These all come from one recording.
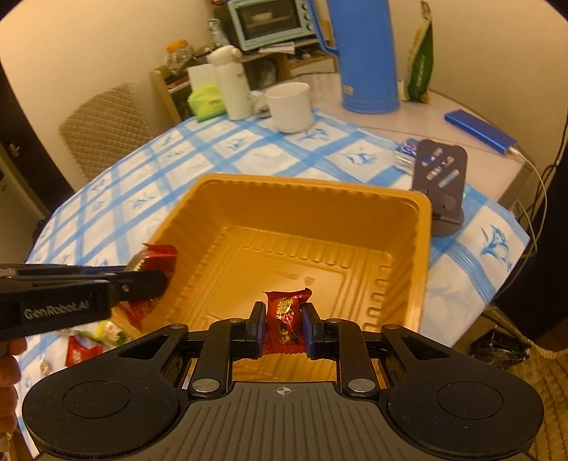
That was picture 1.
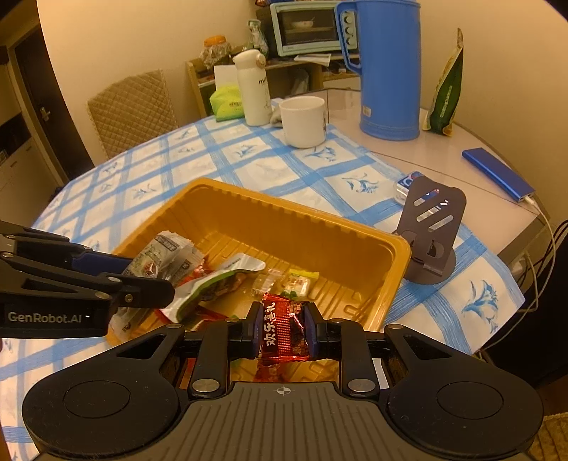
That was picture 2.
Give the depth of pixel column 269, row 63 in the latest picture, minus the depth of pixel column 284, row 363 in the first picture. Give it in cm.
83.0 centimetres.
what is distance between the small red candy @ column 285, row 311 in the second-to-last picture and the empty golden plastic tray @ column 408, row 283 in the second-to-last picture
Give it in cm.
10.3 centimetres.
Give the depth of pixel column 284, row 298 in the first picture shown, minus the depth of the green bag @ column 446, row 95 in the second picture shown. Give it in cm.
-26.4 centimetres.
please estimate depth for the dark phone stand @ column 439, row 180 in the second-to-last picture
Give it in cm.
23.7 centimetres.
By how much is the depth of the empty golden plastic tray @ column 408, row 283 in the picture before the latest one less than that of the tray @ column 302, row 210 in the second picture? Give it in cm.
7.2 centimetres.
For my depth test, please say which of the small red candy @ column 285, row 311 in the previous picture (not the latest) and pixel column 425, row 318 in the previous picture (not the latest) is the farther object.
Pixel column 425, row 318 in the previous picture (not the latest).
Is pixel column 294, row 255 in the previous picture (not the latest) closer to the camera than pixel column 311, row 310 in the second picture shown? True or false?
False.
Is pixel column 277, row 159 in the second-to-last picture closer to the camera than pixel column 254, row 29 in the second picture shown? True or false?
True.
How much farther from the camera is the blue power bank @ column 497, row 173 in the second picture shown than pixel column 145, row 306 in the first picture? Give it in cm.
18.2 centimetres.
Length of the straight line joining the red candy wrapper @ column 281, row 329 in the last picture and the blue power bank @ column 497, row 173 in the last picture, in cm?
46.1 centimetres.
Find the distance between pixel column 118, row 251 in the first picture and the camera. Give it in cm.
37.7 centimetres.
